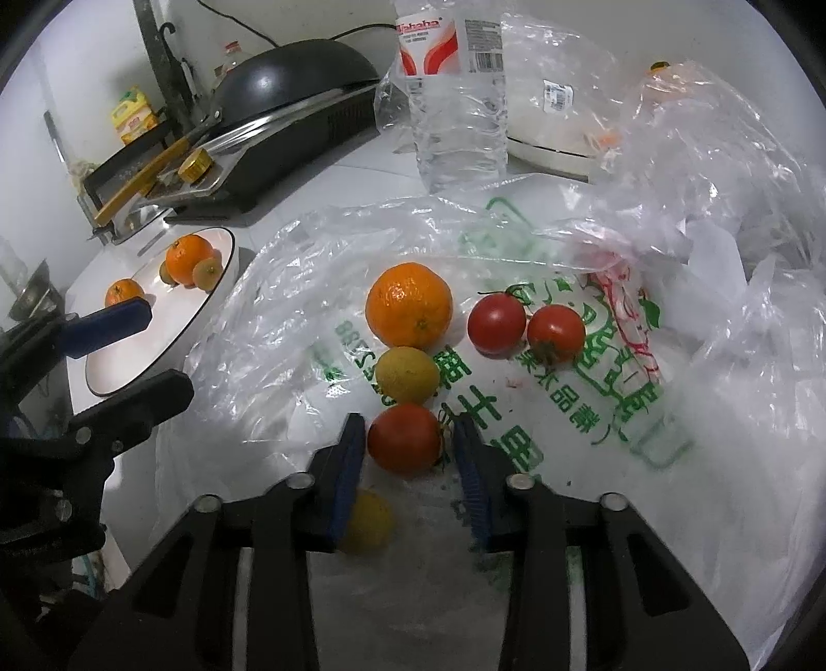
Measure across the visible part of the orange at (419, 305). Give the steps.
Actual size ≈ 3.9 cm
Edges: (366, 301), (452, 308)
Apparent size = √((452 − 366)² + (308 − 301)²) = 86 px
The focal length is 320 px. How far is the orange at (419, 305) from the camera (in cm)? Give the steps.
Depth = focal length × actual size ÷ apparent size = 320 × 3.9 ÷ 86 = 14.5 cm
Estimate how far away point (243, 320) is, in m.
0.144
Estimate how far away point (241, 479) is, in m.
0.122
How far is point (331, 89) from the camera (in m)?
0.327
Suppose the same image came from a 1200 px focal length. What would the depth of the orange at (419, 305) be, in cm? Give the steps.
Depth = focal length × actual size ÷ apparent size = 1200 × 3.9 ÷ 86 = 54.4 cm
